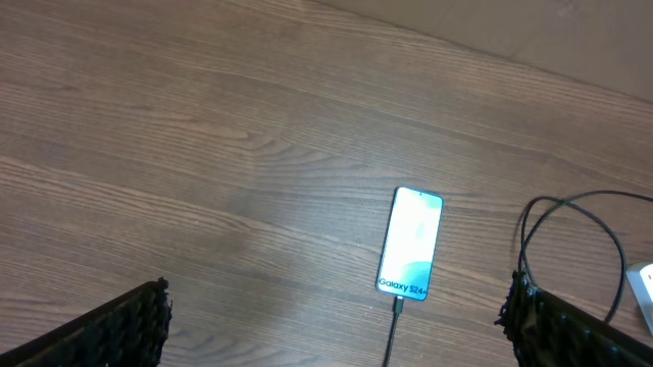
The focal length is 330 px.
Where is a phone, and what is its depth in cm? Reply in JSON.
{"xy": [418, 205], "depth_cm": 50.1}
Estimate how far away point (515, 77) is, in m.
0.578
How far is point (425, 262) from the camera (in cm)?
48.6
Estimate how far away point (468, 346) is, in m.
0.479
